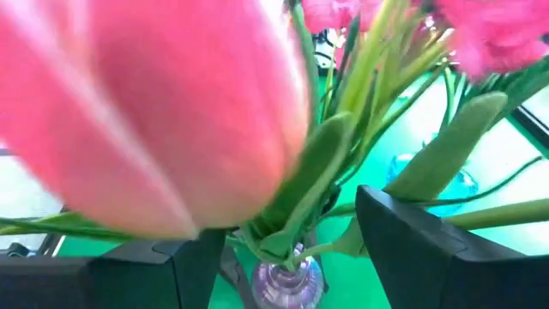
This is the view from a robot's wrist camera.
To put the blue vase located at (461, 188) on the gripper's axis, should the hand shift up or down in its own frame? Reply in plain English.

For pointing at the blue vase located at (461, 188), the required vertical shift in gripper coordinates is down.

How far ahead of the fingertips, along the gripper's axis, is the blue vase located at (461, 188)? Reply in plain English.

In the gripper's forward direction, the gap from the tips to the blue vase located at (461, 188) measures 6.1 inches.

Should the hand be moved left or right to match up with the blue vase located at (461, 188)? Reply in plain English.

To line up with the blue vase located at (461, 188), the gripper must shift right.

